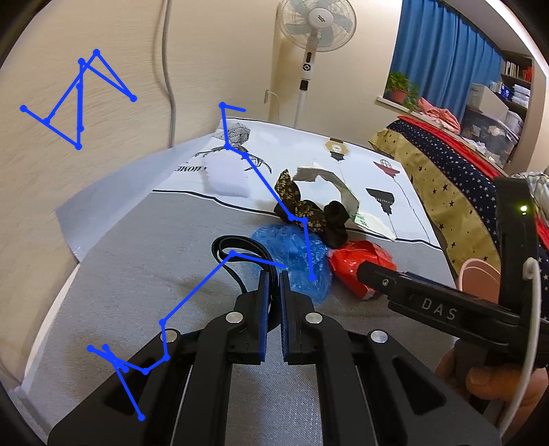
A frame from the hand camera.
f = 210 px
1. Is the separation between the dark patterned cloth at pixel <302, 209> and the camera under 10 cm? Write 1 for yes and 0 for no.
0
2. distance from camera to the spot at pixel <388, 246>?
Looking through the camera, the spot at pixel <388, 246> is about 24.7 cm away.
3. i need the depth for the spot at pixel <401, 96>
In camera coordinates, the spot at pixel <401, 96> has a depth of 129.6 cm.
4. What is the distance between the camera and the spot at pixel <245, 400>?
The spot at pixel <245, 400> sits 10.6 cm from the camera.
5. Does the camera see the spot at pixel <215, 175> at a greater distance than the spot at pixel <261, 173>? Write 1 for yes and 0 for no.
0
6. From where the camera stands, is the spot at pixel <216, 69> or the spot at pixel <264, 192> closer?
Between the spot at pixel <216, 69> and the spot at pixel <264, 192>, the one that comes first in depth is the spot at pixel <264, 192>.
